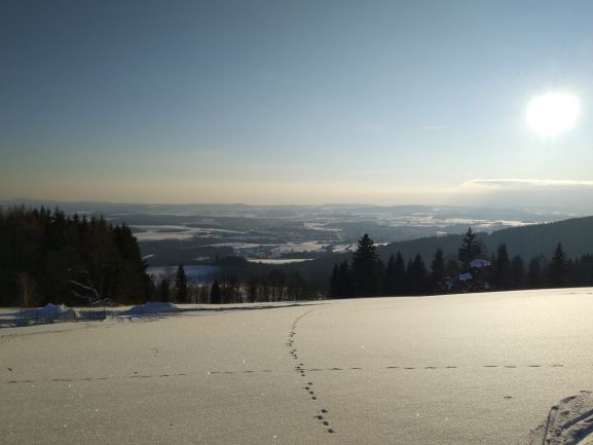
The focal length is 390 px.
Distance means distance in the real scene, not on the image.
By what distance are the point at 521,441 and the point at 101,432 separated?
181 inches

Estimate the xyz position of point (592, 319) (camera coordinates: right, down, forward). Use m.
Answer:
(7.51, 2.46, 10.13)

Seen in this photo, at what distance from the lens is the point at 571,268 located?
188 feet

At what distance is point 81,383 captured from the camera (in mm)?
6372

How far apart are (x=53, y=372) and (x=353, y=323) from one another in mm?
7771

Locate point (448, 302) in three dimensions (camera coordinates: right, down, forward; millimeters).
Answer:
(6487, 3430, 16944)

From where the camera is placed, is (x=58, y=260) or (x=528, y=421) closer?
(x=528, y=421)

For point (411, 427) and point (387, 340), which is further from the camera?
point (387, 340)

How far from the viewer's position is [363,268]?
43.8 metres

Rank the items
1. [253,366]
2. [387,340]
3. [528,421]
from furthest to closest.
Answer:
[387,340]
[253,366]
[528,421]

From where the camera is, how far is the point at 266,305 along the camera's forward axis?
21457 millimetres

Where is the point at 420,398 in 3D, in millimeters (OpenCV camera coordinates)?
(1661, 2351, 5312)

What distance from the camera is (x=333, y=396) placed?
5.53 meters

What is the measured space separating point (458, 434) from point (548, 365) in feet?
10.2

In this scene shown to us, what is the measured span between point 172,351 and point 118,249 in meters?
35.5

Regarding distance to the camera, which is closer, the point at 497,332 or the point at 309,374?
the point at 309,374

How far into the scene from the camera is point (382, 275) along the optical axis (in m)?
52.7

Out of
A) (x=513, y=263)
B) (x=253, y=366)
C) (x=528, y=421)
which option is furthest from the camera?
(x=513, y=263)

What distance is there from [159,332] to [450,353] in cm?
812

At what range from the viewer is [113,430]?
4606 millimetres

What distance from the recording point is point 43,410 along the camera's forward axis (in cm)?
524

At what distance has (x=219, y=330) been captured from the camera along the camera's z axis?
11.6 meters

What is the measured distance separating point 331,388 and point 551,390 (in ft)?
9.65
